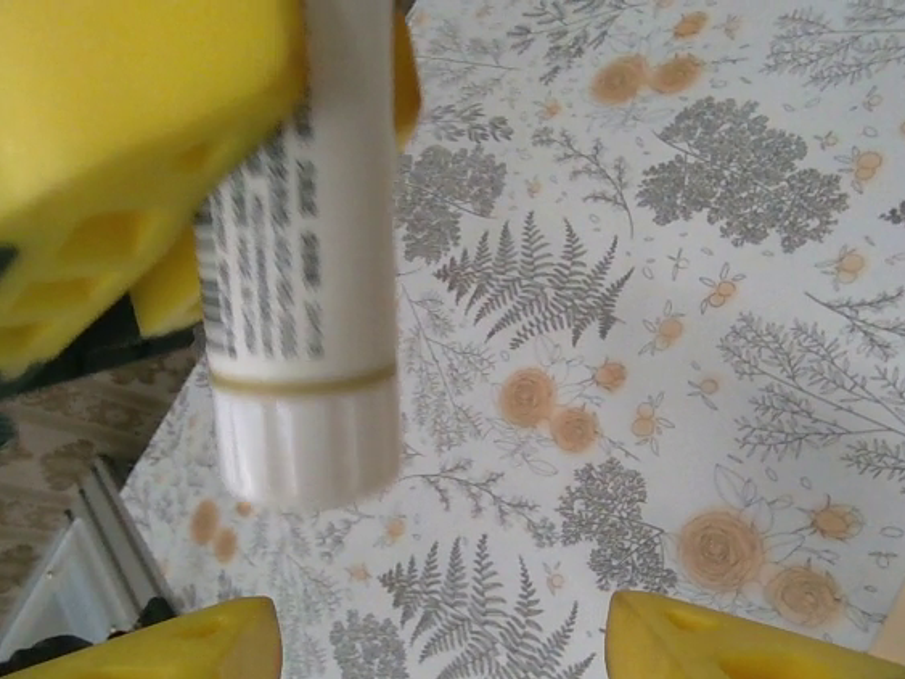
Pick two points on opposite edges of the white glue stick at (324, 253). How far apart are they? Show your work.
True size ≈ 2.3 cm
Endpoints: (200, 255), (393, 253)
Size in pixels = √((393 - 200)² + (255 - 253)²) = 193 px
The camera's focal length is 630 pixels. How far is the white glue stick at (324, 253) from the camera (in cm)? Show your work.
Distance from the camera = focal length · true size / size in pixels = 630 · 2.3 / 193 = 7.5 cm
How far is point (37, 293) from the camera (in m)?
0.072
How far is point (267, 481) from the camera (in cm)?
7.7
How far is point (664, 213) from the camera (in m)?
0.396
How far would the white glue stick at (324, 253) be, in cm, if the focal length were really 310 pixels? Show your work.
Distance from the camera = focal length · true size / size in pixels = 310 · 2.3 / 193 = 3.7 cm
